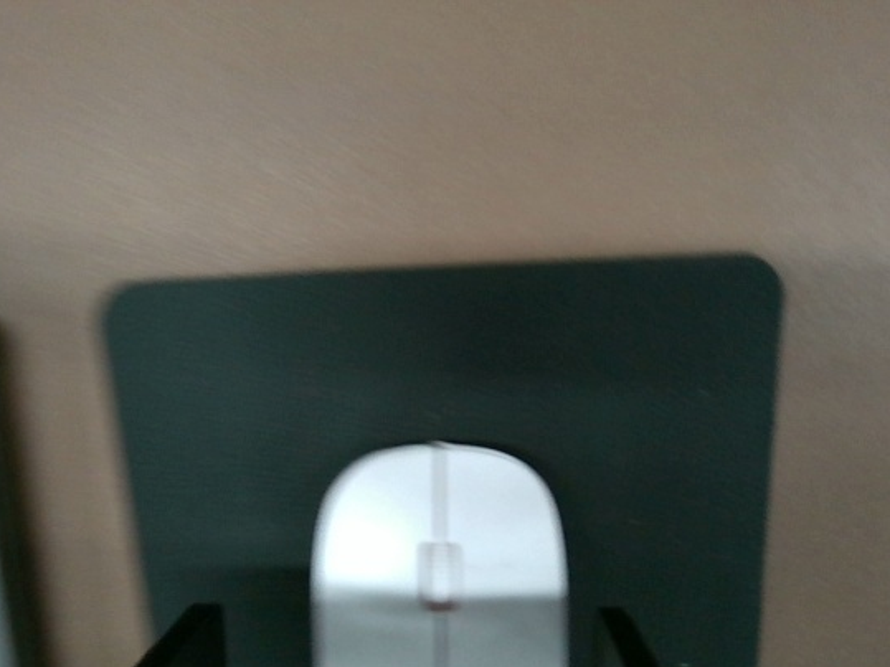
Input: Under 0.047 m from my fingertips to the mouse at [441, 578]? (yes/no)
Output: yes
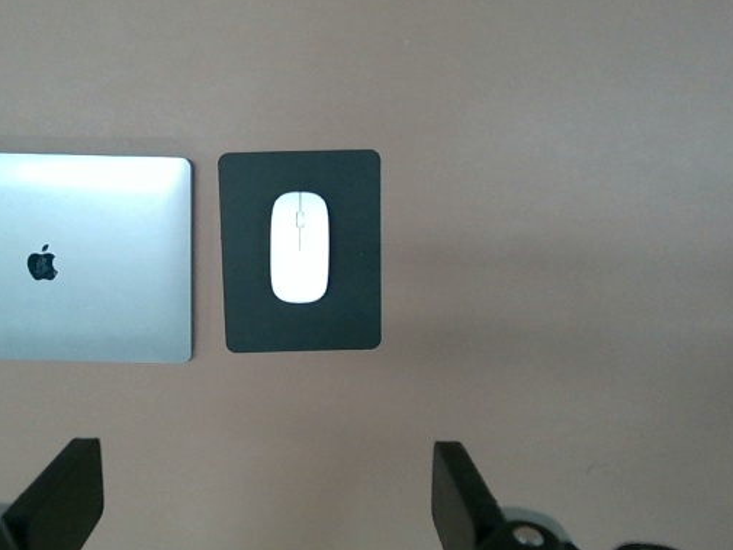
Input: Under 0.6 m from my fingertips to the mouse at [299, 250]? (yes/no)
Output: yes
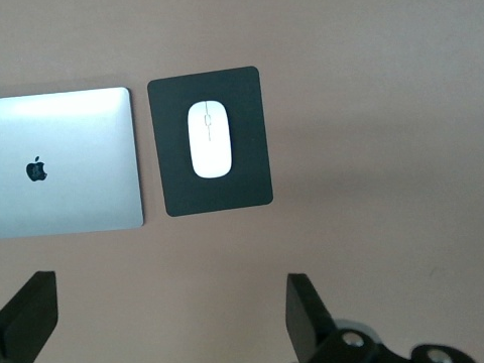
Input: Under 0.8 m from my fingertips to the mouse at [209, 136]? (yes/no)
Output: yes
